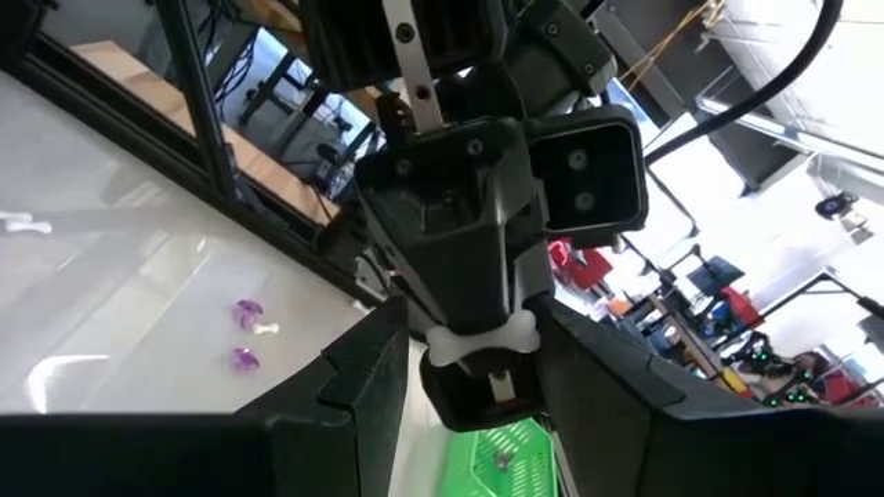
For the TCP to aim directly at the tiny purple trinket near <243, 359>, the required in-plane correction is 0.17 m to the left and 0.16 m down.
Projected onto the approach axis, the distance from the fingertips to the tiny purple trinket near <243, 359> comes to 0.21 m.
